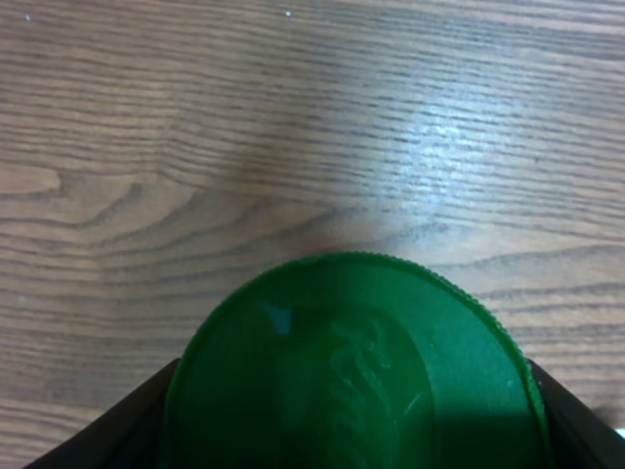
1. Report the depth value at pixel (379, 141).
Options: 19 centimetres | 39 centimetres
19 centimetres
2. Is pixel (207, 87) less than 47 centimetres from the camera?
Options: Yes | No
Yes
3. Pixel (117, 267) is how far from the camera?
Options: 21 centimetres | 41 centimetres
21 centimetres
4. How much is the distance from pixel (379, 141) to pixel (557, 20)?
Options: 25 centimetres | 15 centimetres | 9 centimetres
9 centimetres
